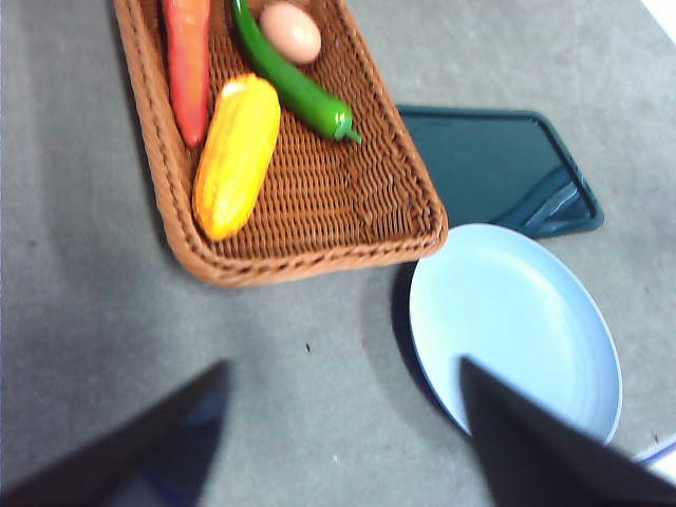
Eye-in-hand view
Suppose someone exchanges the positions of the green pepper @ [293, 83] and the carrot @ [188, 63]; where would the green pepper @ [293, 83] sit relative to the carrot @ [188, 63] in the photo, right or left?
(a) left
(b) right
(a) left
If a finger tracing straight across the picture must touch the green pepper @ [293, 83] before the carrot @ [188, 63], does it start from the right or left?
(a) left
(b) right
(b) right
